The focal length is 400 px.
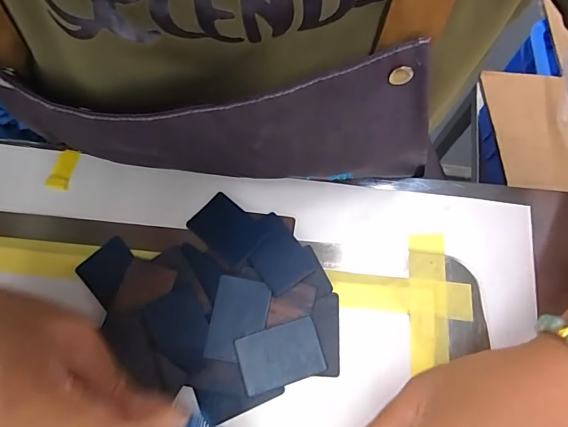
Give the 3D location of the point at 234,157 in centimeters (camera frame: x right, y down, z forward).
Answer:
(-3.0, -3.3, 24.0)

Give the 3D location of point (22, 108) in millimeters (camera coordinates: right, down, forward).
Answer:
(-155, -62, 238)

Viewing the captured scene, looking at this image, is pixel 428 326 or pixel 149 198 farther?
pixel 149 198

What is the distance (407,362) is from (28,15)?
0.923 feet

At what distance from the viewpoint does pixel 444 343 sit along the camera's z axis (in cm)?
25.5

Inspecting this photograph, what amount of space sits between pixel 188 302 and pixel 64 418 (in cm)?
11.0

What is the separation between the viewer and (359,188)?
0.959 feet

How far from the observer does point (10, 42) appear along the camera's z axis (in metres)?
0.206

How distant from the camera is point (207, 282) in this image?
0.869 ft

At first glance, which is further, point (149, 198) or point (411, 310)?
point (149, 198)

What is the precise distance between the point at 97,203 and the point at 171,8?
0.533ft

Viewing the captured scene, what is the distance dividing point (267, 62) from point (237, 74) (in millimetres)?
18

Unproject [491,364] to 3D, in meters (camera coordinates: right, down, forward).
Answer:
(0.099, 0.072, 0.191)

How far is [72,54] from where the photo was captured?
19.9 cm

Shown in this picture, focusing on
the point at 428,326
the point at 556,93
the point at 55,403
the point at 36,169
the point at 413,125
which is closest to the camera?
the point at 55,403

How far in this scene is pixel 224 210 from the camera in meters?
0.284

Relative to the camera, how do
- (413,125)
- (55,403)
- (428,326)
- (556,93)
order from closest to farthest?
(55,403) < (413,125) < (428,326) < (556,93)

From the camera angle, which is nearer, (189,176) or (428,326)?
(428,326)

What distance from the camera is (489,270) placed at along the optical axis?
270 millimetres

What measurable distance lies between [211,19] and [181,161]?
8.6 centimetres

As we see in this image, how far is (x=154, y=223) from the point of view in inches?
11.92

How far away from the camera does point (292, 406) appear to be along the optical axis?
0.255m

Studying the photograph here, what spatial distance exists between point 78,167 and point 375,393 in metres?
0.260
